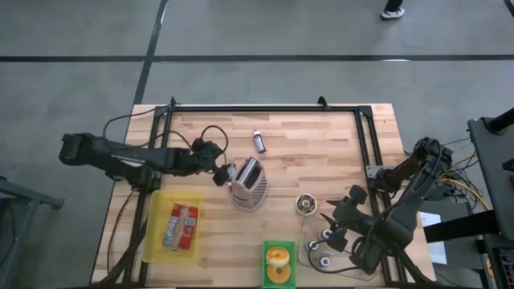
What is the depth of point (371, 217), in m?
0.665
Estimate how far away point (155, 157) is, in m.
0.746
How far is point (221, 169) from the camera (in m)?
0.870
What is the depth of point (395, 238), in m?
0.562
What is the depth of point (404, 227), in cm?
56.1
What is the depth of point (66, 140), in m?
0.694
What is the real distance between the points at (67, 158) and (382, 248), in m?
0.833
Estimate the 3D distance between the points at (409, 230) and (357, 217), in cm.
13.4
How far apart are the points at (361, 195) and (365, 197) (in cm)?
2.4
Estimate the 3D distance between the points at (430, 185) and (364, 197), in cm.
18.1
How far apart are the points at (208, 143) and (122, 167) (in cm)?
28.9
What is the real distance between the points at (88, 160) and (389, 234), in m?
0.776
